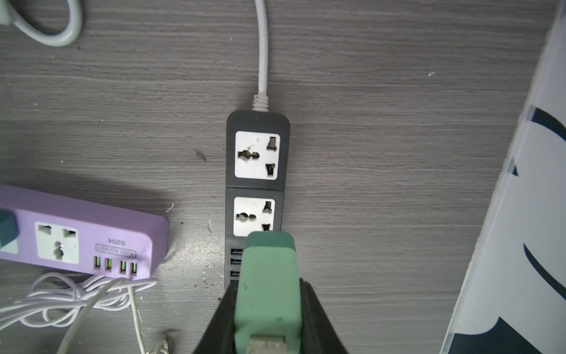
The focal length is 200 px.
> Estimate the camera's range to the surface at (100, 234). Tell me briefly.
The distance between the lens and the surface at (100, 234) is 167 mm.
> Estimate the camera's range to the black power strip at (257, 172). Tell me briefly.
The distance between the lens and the black power strip at (257, 172) is 150 mm.
> Estimate the camera's range to the surface at (117, 186). Tell me briefly.
The distance between the lens and the surface at (117, 186) is 187 mm.
> Estimate the camera's range to the surface at (56, 178). Tell me briefly.
The distance between the lens and the surface at (56, 178) is 184 mm.
> Estimate the camera's range to the surface at (198, 273). Tell me briefly.
The distance between the lens and the surface at (198, 273) is 213 mm.
